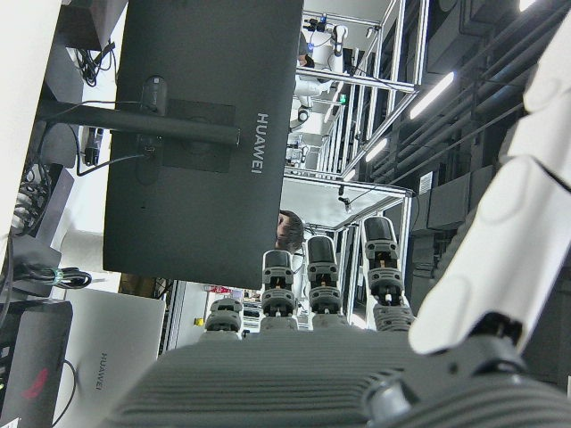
Looking at the surface at column 5, row 222 and the surface at column 24, row 202, the camera sits closer to the surface at column 5, row 222.
From the viewpoint of this photo, the surface at column 29, row 225 is 67.1 centimeters away.
The surface at column 145, row 104 lies at roughly 73.0 centimeters from the camera.
The distance of the surface at column 540, row 66 from the surface at column 29, row 225 is about 73.7 centimeters.
